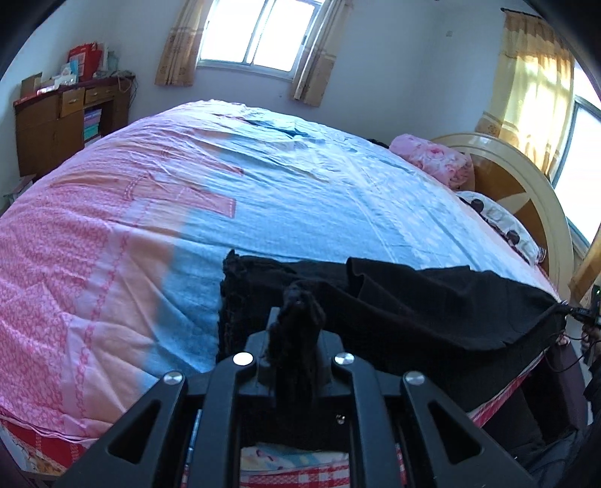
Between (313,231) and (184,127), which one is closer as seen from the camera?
(313,231)

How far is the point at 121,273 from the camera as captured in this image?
5.73 inches

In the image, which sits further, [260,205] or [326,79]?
[326,79]

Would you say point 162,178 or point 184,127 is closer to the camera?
point 162,178

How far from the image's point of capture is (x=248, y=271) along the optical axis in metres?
0.14

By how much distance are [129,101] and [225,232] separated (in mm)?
2380

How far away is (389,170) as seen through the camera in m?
0.75

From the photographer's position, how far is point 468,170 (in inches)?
47.64

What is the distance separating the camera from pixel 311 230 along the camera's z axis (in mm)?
278

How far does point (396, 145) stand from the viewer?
1.36 metres

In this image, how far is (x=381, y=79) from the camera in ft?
5.74

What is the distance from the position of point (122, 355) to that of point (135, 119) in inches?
99.69

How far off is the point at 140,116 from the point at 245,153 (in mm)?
2205

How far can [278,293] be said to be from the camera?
138 millimetres

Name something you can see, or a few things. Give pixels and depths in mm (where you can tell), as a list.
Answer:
- yellow curtain (533, 75)
- black pants (432, 300)
- wooden cabinet (56, 128)
- bed (301, 195): 346 mm

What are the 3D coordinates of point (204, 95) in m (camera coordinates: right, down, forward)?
(-0.847, -1.534, 1.657)

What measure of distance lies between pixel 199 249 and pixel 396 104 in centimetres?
273.0

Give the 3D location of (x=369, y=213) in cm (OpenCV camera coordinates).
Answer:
(13.1, -7.7, 38.0)
